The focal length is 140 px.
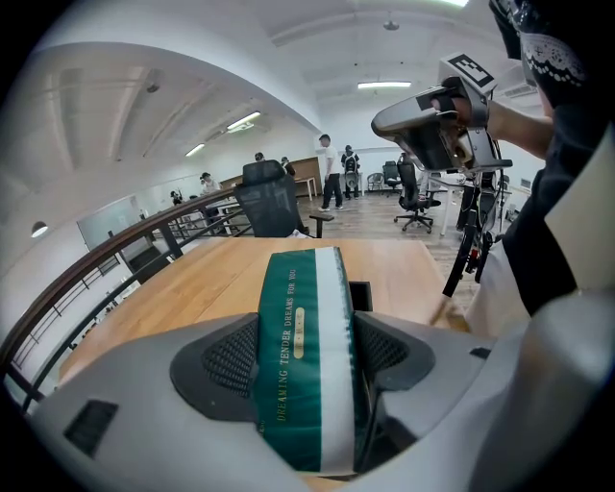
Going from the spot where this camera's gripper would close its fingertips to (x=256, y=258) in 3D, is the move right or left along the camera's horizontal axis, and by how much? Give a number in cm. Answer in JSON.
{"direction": "left", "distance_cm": 17.8}

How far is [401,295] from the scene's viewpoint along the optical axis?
259 millimetres

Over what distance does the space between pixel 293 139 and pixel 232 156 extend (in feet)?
8.36

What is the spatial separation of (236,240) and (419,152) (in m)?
0.70

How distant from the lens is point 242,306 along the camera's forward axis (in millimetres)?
297

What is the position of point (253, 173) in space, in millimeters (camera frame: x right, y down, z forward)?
(-410, -551, 1029)

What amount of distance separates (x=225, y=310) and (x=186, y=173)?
7381 millimetres

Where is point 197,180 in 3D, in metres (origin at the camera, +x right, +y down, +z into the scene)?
(-4.836, -2.863, 5.291)

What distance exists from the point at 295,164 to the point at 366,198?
277.5 cm

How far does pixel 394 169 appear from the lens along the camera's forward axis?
367.2cm

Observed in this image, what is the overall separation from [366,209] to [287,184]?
8.432ft

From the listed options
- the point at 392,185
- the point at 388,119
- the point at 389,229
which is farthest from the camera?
the point at 392,185

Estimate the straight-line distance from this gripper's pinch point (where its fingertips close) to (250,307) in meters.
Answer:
0.24

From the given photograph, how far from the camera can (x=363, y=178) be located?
14.067 feet

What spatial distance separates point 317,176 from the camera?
4.95 meters

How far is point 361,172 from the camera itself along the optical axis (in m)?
4.15

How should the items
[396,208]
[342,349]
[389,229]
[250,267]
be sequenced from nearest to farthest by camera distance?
[342,349] → [250,267] → [389,229] → [396,208]

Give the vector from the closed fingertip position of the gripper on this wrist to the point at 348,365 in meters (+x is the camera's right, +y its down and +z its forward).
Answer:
(0.015, 0.014, -0.045)

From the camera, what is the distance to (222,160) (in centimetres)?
501.3

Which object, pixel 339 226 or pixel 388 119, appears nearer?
pixel 388 119

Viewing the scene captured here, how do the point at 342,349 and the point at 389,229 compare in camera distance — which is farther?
the point at 389,229

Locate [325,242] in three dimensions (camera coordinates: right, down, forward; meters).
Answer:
(0.068, -0.006, 0.508)

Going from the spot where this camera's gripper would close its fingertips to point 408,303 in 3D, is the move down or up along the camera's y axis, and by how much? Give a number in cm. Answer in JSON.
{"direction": "down", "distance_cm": 6.2}

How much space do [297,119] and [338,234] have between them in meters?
2.56

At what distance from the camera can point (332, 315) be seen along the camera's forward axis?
87 mm

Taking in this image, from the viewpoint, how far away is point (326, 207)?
3.61 meters
